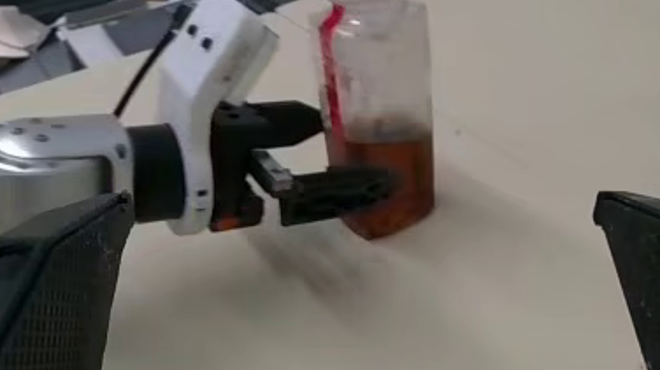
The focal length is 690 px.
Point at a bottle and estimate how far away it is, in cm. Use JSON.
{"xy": [371, 35], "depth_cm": 33.9}
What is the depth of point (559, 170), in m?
0.432
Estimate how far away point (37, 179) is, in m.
0.293
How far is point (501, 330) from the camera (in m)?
0.332
